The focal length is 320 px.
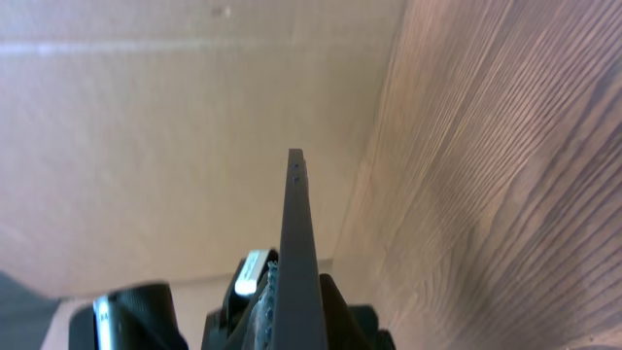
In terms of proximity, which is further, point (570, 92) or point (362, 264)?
point (362, 264)

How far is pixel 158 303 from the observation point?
9.74 inches

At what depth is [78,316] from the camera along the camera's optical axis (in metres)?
0.233

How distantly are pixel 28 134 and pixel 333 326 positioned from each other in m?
0.550

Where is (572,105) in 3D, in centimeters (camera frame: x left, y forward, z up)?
(-18.5, 21.8, 4.8)

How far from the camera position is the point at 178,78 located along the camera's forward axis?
419 millimetres

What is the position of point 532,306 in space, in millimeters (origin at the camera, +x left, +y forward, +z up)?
(-196, 273, -117)

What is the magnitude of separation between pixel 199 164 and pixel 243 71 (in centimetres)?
19.7

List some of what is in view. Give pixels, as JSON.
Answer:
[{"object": "phone", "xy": [295, 224]}]

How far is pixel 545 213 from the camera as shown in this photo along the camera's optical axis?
0.816 feet

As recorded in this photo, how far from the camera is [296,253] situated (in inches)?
3.27

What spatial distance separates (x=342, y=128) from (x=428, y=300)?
299 millimetres

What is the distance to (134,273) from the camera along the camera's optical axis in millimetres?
784

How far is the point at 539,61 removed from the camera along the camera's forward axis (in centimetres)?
23.7

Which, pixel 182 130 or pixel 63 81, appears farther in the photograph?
pixel 182 130

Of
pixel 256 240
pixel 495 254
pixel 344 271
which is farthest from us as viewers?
pixel 344 271

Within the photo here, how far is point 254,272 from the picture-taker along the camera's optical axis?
259 mm

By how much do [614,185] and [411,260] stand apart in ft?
0.995
